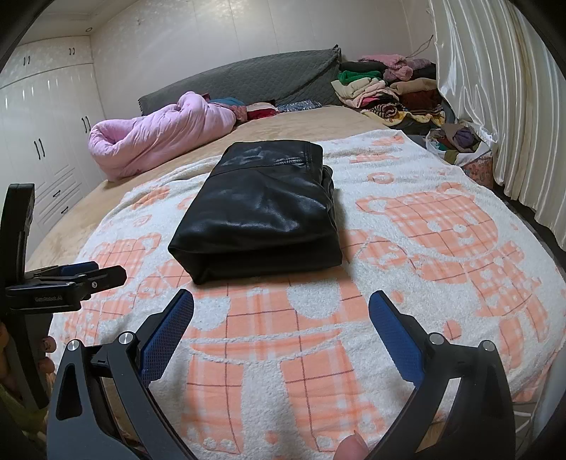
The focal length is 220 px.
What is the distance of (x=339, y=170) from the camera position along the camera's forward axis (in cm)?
46.8

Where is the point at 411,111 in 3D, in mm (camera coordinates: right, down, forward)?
(967, -892, 1215)

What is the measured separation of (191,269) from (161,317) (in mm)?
191

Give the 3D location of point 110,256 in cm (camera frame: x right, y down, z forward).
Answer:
(-37.1, 5.4, 36.1)

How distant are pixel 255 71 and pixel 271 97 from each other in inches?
12.13

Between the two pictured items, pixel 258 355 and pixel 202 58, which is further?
pixel 202 58

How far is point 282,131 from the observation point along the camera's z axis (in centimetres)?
97.5

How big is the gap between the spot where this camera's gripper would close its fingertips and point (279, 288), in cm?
11.1

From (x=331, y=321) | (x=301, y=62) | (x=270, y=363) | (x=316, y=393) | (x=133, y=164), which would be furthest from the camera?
(x=301, y=62)

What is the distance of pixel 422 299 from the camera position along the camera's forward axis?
0.606 ft

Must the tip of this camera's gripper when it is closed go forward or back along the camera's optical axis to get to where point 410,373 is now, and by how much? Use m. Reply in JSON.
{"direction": "back", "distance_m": 0.072}

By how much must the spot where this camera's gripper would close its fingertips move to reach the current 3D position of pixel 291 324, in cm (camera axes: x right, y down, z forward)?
(0.9, 5.4, 7.0)

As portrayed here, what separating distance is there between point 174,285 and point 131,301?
0.079 metres

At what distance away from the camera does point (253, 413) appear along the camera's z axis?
13.2 centimetres

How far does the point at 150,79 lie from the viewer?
1593 mm

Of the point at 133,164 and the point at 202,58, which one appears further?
the point at 202,58

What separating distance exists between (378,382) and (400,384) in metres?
0.020

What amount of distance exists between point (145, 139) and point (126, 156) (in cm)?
13.7

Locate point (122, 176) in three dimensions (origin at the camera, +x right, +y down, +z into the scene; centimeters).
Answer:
(-90.6, -31.7, 96.7)

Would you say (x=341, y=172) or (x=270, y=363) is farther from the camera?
(x=341, y=172)

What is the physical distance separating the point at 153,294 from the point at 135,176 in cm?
96.7

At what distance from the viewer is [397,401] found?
11.7 centimetres

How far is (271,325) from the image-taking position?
0.661 ft

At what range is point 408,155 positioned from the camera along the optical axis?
493 mm

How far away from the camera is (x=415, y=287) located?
0.648 feet

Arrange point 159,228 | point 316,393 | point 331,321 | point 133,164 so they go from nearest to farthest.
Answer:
point 316,393, point 331,321, point 159,228, point 133,164

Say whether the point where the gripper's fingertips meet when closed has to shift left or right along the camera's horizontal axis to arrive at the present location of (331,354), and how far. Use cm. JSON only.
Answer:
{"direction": "right", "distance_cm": 4.3}
